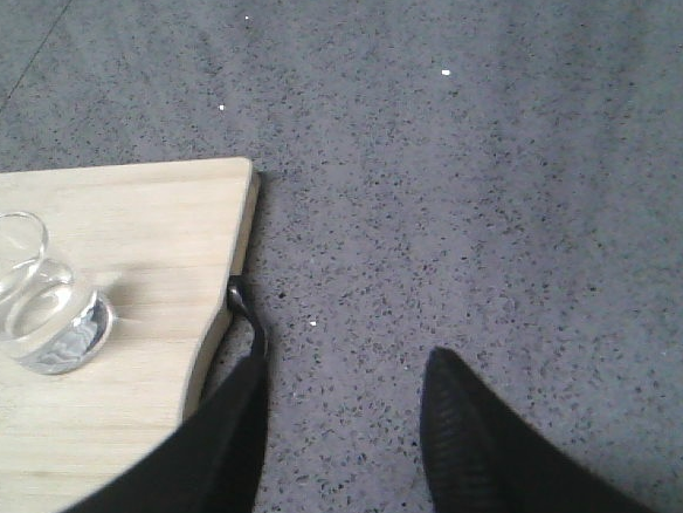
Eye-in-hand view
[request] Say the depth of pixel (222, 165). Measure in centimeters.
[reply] Roughly 32.5 centimeters.
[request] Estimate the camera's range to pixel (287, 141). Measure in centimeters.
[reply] That's 35.8 centimeters.
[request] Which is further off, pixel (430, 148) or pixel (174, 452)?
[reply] It's pixel (430, 148).
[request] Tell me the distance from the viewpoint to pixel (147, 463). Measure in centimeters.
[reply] About 7.7 centimeters from the camera.
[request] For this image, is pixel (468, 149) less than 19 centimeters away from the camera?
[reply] No.
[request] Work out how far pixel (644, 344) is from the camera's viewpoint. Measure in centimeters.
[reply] 24.2 centimeters or so.
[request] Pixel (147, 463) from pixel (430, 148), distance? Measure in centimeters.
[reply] That's roughly 28.4 centimeters.
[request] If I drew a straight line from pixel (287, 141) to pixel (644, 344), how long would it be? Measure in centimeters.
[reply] Around 22.7 centimeters, point to point.
